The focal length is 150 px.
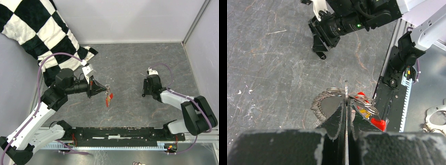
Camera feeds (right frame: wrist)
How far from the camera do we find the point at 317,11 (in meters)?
0.387

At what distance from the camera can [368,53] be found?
57.1 cm

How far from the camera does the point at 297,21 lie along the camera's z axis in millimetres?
557

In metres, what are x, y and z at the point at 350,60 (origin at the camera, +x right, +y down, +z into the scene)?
(0.050, -0.080, 0.537)

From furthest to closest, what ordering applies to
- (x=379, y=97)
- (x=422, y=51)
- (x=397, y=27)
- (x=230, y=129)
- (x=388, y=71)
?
(x=397, y=27)
(x=388, y=71)
(x=379, y=97)
(x=422, y=51)
(x=230, y=129)

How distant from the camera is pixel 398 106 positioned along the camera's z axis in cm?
49.4

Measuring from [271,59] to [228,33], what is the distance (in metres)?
0.152

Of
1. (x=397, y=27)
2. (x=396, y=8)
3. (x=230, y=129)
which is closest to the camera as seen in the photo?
(x=396, y=8)

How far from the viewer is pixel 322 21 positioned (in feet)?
1.293

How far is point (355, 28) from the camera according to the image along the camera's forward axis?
36.9 cm

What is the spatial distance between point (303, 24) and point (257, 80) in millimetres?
260

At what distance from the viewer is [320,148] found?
1.29 inches

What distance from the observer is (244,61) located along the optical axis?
45.0cm

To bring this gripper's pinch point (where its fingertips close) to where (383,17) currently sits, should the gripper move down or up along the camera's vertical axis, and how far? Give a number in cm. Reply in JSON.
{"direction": "up", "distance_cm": 16.2}

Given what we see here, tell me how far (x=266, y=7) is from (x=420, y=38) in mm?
536

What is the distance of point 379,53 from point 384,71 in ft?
0.278

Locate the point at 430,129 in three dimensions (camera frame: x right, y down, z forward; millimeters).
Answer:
(320, 160, 474)

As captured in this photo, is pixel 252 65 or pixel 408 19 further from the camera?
pixel 408 19

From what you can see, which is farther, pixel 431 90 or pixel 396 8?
pixel 431 90

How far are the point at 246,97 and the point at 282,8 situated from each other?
356 millimetres

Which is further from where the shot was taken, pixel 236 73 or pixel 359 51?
pixel 359 51

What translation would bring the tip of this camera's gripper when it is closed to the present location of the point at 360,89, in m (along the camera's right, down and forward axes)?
(0.070, 0.004, 0.346)

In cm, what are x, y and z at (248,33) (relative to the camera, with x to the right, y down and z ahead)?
(-27.8, -15.6, 49.2)

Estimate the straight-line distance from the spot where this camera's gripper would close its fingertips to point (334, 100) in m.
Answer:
0.018

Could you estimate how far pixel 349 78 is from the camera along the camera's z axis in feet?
1.651

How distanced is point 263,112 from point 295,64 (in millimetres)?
166

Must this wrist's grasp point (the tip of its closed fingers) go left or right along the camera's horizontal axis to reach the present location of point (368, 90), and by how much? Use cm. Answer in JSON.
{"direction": "right", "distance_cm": 9.8}
